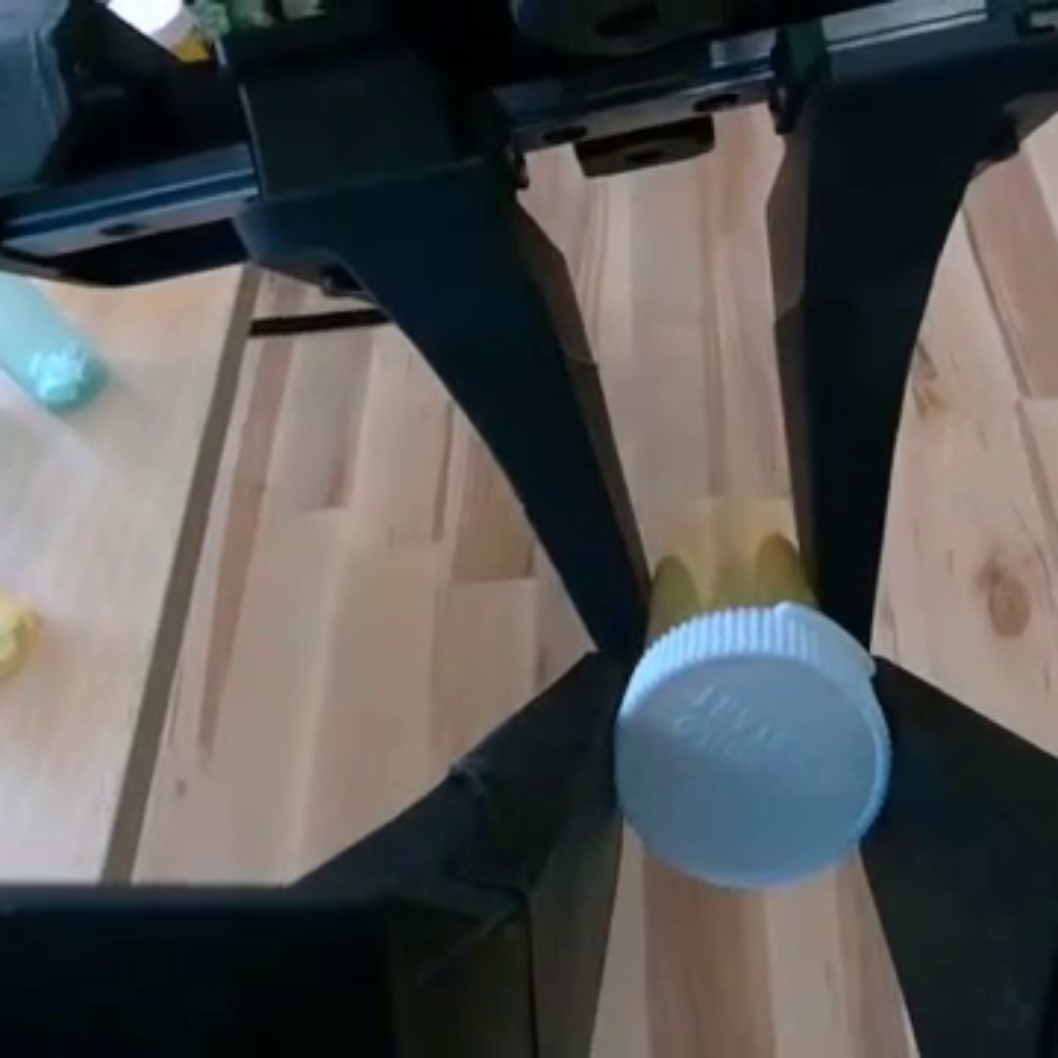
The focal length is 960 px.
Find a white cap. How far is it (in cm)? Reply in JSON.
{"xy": [747, 745], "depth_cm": 8.8}
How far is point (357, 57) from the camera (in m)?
0.110
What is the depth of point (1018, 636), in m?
0.385
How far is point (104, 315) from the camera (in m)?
0.314
